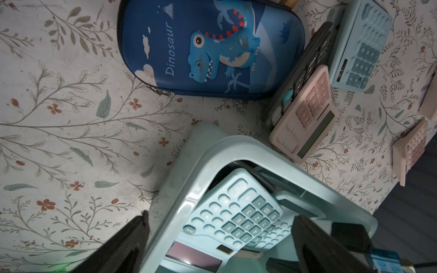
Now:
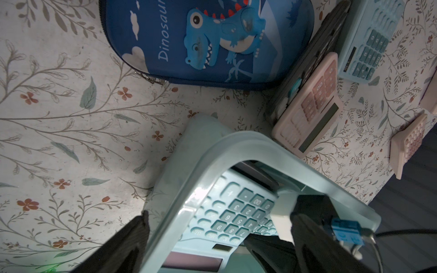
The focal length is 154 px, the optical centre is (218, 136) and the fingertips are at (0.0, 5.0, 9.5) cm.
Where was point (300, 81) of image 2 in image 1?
[292, 92]
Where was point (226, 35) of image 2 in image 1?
[225, 52]
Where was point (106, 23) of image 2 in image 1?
[122, 45]
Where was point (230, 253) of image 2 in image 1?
[230, 256]
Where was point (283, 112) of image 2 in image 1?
[278, 119]
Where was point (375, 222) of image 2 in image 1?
[373, 225]
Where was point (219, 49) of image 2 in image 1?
[219, 64]
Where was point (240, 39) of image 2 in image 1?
[237, 56]
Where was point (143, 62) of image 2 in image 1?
[153, 77]
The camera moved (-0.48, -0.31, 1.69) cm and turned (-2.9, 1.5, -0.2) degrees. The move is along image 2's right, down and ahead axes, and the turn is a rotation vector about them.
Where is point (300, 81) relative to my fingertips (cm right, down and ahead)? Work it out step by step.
Match in image 1: (292, 92)
Lens distortion: small
Corrected for the turn = (292, 92) rotated by (2.9, -1.5, 0.2) degrees = (288, 84)
Disparity in x = 288 - 300 = -12 px
Pixels from centre = 288 - 218 = 70 px
Depth = (focal length * move right - pixels from centre * move ahead) / disparity = (154 * (-0.48) - 70 * 1.69) / (-12) = (-73.92 - 118.3) / (-12) = -192.22 / (-12) = 16.0 cm
Right of the camera: about 8.6 cm
Down from the camera: about -5.3 cm
Offset = (right, down, depth) - fingertips = (8.6, -5.3, 16.0) - (0.0, 5.0, 9.5) = (8.6, -10.3, 6.5) cm
Between the fingers? no
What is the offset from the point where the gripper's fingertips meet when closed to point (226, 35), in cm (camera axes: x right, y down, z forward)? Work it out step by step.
Match in image 1: (225, 52)
Lens distortion: small
Corrected for the turn = (225, 52) rotated by (2.9, -1.5, 0.2) degrees = (221, 42)
Disparity in y = 42 - 35 = 7 px, too small to triangulate
Depth: about 15.6 cm
Right of the camera: about 0.8 cm
Down from the camera: about -9.6 cm
Offset = (right, down, depth) - fingertips = (0.8, -9.6, 15.6) - (0.0, 5.0, 9.5) = (0.8, -14.6, 6.1) cm
Between the fingers? no
